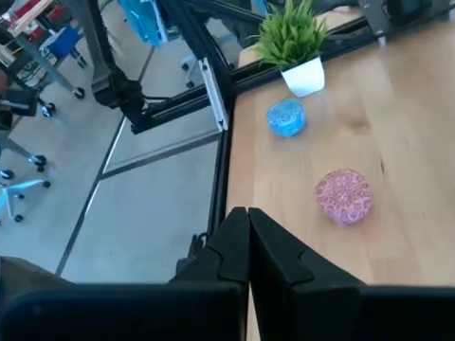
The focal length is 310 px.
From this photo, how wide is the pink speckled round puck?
Approx. 6.0 cm
